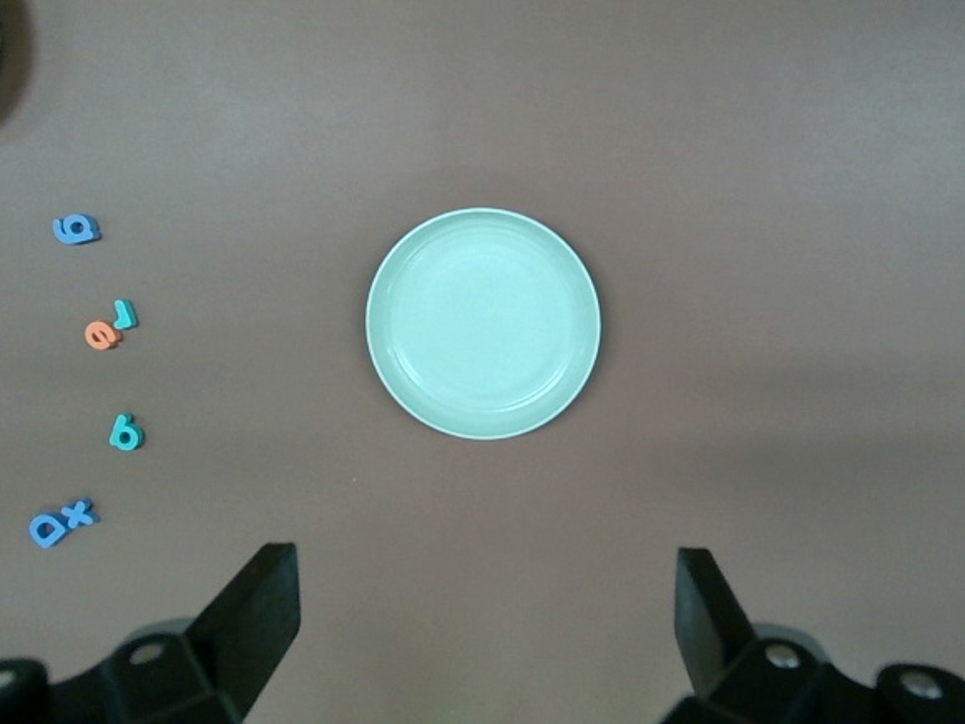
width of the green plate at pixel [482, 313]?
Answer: It measures about 19.8 centimetres.
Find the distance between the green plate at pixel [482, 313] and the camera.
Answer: It's 56.3 centimetres away.
